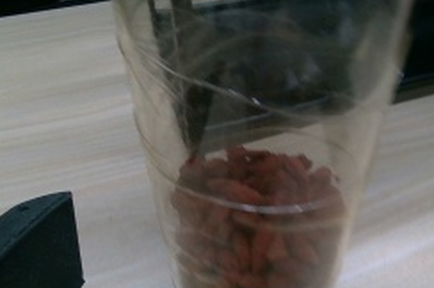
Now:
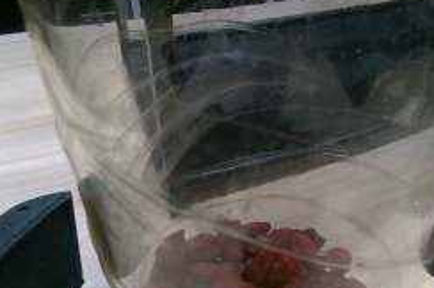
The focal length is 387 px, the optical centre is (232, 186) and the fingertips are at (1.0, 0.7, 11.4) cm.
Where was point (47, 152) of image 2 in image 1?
[82, 112]
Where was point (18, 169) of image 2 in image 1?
[60, 127]
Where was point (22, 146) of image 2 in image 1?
[61, 108]
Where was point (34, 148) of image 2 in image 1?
[71, 109]
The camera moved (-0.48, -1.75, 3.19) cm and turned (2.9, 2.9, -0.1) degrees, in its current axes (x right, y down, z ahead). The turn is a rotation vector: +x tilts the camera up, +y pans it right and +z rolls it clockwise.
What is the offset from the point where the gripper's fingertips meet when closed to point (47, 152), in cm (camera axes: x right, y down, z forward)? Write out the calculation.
In image 1: (82, 112)
Lens distortion: small
With the camera's turn undone = (82, 112) rotated by (-2.9, -2.9, 0.1) degrees = (61, 131)
Disparity in y = 131 − 152 = -21 px
Pixels from centre = 131 − 186 = -55 px
Depth = (focal length × move down − pixels from centre × move ahead) / disparity = (387 × (-1.75) − (-55) × 3.19) / (-21) = (-677.25 − (-175.45)) / (-21) = -501.8 / (-21) = 23.9 cm
Right of the camera = (x − centre x) × depth / focal length = (47 − 232) × 23.9 / 387 = -11.4 cm
Down from the camera = (y − centre y) × depth / focal length = (152 − 186) × 23.9 / 387 = -2.1 cm
Offset = (right, down, depth) − fingertips = (-11.4, -2.1, 23.9) − (1.0, 0.7, 11.4) = (-12.4, -2.8, 12.5) cm
If I closed now, would that point be between the fingertips? no
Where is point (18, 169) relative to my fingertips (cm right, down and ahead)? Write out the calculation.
In image 1: (60, 127)
Lens distortion: small
With the camera's turn undone = (60, 127) rotated by (-2.9, -2.9, 0.1) degrees = (37, 145)
Disparity in y = 145 − 169 = -24 px
Pixels from centre = 145 − 186 = -41 px
Depth = (focal length × move down − pixels from centre × move ahead) / disparity = (387 × (-1.75) − (-41) × 3.19) / (-24) = (-677.25 − (-130.79)) / (-24) = -546.46 / (-24) = 22.8 cm
Right of the camera = (x − centre x) × depth / focal length = (18 − 232) × 22.8 / 387 = -12.6 cm
Down from the camera = (y − centre y) × depth / focal length = (169 − 186) × 22.8 / 387 = -1.0 cm
Offset = (right, down, depth) − fingertips = (-12.6, -1.0, 22.8) − (1.0, 0.7, 11.4) = (-13.6, -1.7, 11.4) cm
If I closed now, would that point be between the fingertips? no
